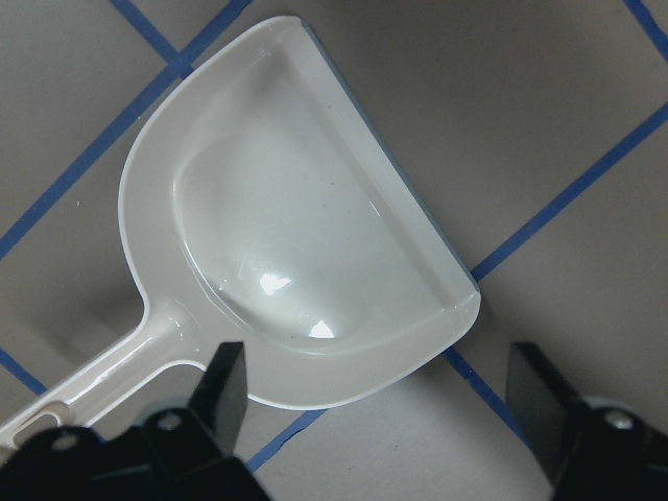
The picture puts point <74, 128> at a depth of 32.4 centimetres.
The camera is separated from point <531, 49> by 31.7 centimetres.
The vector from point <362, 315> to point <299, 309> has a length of 4.4 centimetres.
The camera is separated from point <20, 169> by 32.8 centimetres.
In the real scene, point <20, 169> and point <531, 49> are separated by 35.3 centimetres, point to point.
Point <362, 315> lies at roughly 33.2 centimetres from the camera.
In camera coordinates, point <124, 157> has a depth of 32.3 centimetres.
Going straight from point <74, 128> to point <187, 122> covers 8.3 centimetres.
